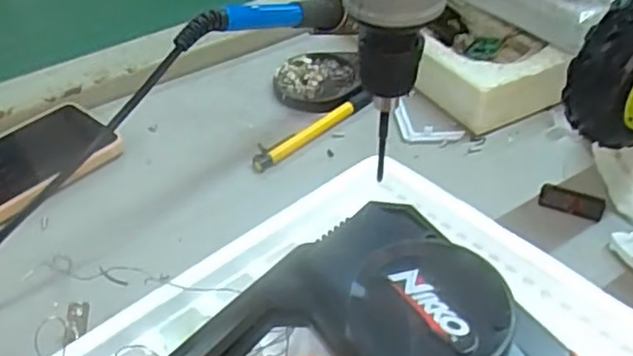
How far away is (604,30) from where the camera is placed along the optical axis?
33.6cm

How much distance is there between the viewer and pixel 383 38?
22.6 cm

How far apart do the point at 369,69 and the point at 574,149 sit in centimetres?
27.4

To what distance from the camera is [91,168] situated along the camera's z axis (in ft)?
1.46

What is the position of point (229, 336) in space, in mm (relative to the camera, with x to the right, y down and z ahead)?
(-33, 61, 247)

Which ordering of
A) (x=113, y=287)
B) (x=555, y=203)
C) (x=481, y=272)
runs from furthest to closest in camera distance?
(x=555, y=203), (x=113, y=287), (x=481, y=272)

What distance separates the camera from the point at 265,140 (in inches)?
18.60

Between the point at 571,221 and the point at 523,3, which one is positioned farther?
the point at 523,3

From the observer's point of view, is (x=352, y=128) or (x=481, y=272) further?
(x=352, y=128)

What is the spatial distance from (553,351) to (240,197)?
0.25 metres

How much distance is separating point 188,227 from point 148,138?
0.334 ft

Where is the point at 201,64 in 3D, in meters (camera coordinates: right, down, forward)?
(-0.099, -0.097, 0.551)

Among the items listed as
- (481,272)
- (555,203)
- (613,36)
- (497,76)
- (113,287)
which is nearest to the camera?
(481,272)

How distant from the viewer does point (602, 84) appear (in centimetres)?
34.0

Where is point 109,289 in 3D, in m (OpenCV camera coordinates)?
(-0.120, 0.064, 0.371)

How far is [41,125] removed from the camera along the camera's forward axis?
481 millimetres

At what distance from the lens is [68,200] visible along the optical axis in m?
0.43

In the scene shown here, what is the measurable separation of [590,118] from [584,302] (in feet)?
0.33

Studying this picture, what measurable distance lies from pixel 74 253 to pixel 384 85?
0.24 meters

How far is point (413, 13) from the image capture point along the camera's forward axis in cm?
21.4

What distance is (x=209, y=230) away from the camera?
41.0 centimetres

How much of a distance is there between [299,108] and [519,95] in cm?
16.1

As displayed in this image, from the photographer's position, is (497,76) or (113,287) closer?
(113,287)
